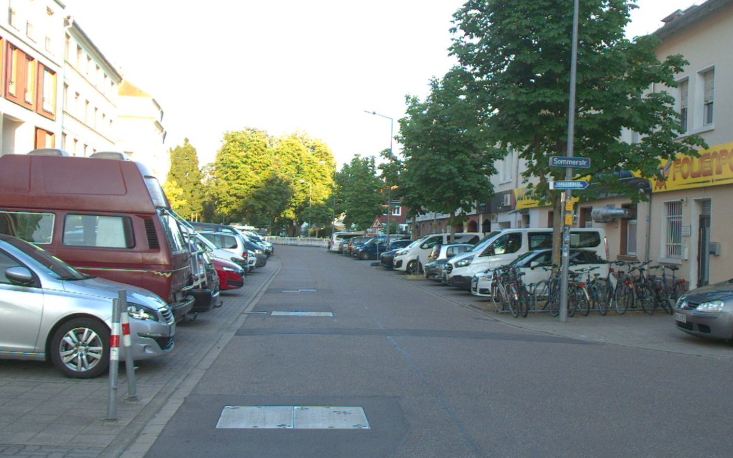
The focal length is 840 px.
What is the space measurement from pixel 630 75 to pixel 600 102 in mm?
1537

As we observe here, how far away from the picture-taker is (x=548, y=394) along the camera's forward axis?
29.2 ft

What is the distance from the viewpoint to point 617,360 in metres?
11.8

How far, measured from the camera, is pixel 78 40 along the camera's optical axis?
5541cm

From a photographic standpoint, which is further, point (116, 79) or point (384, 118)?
point (116, 79)

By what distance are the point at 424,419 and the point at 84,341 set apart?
3.74 metres

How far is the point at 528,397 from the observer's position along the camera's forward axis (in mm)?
8618

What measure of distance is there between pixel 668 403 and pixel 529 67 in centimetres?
1240

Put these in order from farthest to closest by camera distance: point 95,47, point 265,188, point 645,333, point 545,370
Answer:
1. point 265,188
2. point 95,47
3. point 645,333
4. point 545,370

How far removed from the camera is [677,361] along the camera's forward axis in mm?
12229

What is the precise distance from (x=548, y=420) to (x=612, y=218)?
2339 centimetres

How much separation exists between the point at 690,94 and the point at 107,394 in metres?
21.2

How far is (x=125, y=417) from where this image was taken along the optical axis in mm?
7152

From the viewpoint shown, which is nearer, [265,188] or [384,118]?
[384,118]

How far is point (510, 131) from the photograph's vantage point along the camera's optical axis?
2050 centimetres

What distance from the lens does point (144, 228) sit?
1144 centimetres

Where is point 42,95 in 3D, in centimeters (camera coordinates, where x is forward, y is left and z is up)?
(4746, 1852, 726)

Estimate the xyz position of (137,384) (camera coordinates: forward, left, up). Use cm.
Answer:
(880, 242, -156)

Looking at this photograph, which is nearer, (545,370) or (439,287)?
(545,370)

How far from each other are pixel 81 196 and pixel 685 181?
61.0ft

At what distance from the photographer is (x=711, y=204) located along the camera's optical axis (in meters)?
23.3

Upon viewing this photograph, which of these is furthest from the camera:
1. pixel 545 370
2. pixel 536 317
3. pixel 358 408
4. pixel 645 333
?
pixel 536 317

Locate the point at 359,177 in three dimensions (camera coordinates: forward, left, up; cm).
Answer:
(7375, 60, 431)
